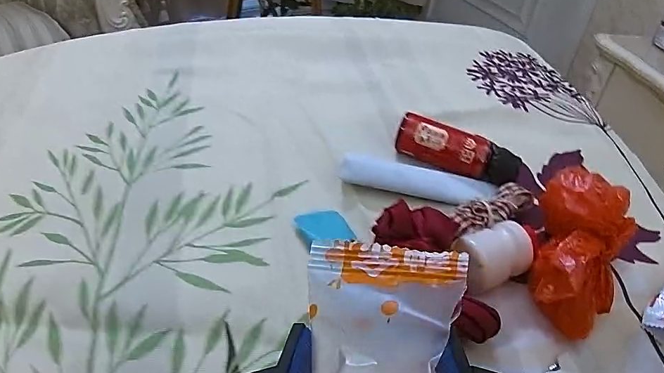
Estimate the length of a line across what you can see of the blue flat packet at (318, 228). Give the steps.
Real size: about 2.3 cm
Endpoints: (297, 233), (346, 222)
Apparent size = sqrt((346 - 297)^2 + (233 - 222)^2) = 50 px
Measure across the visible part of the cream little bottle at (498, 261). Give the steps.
Real size: about 2.5 cm
Endpoints: (487, 228), (506, 282)
Apparent size = sqrt((506 - 487)^2 + (282 - 228)^2) = 57 px
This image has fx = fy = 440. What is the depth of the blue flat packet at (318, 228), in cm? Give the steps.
Depth = focal length * real size / apparent size = 440 * 2.3 / 50 = 20.2 cm
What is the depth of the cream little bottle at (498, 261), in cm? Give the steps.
Depth = focal length * real size / apparent size = 440 * 2.5 / 57 = 19.3 cm
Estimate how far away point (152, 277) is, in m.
0.169
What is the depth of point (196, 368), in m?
0.148
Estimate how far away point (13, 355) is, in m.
0.129
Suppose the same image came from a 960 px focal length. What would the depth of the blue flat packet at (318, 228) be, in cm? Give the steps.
Depth = focal length * real size / apparent size = 960 * 2.3 / 50 = 44.2 cm
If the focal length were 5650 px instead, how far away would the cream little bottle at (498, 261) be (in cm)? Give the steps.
Depth = focal length * real size / apparent size = 5650 * 2.5 / 57 = 247.8 cm
